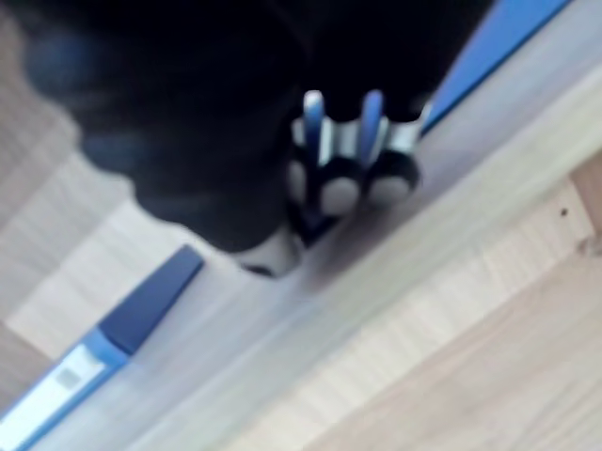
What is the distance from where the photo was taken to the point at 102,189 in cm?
40.3

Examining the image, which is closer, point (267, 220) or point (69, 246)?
point (267, 220)

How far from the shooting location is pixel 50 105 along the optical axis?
1.177 feet

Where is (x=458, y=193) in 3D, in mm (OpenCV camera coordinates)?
(57, -15, 98)

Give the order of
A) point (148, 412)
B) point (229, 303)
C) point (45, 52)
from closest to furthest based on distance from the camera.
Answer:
point (45, 52)
point (148, 412)
point (229, 303)

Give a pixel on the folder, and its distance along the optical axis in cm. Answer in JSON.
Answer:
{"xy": [141, 302], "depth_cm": 25.4}

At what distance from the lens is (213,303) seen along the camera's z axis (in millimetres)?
209

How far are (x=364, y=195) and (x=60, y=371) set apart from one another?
0.825 feet

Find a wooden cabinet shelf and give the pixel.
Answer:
(404, 318)

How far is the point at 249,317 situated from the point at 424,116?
118mm

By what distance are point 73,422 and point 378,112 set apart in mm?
279

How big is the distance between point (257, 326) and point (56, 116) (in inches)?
16.62

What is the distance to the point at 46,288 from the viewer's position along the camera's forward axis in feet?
1.457

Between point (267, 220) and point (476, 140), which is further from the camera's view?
point (476, 140)

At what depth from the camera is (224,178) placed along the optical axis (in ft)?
0.198

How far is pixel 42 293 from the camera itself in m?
0.446

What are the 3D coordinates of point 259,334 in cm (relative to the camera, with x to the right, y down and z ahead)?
(-1.4, 4.1, 12.0)

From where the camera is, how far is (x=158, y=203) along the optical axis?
0.213 ft

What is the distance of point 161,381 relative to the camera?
14.9cm
